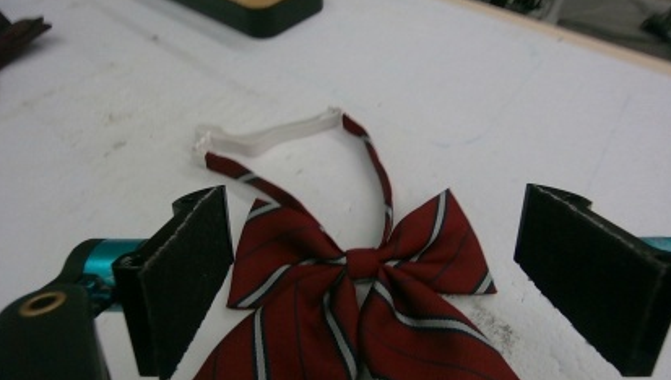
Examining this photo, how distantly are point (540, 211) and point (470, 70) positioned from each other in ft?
0.793

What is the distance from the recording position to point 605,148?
0.795 feet

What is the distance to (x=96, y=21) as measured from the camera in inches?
13.71

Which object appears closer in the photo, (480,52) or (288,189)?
(288,189)

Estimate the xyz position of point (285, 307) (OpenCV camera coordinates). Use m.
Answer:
(-0.023, 0.054, 0.161)

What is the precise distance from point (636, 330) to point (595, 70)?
1.034 feet

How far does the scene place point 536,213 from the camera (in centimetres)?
9.3

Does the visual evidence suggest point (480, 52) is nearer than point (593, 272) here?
No

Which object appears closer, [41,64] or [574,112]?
[574,112]

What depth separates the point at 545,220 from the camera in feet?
0.296

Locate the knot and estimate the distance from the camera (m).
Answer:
(363, 263), 0.172 m

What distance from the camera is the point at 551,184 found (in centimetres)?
22.2

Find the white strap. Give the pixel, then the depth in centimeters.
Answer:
[262,137], 24.0 centimeters

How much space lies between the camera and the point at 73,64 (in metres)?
0.302

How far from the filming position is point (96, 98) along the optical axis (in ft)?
0.896

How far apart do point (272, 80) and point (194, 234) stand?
0.233 metres

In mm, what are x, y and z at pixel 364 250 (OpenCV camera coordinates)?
(15, 30, 176)

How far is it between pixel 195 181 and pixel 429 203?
0.467 ft

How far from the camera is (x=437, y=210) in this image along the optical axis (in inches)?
7.32
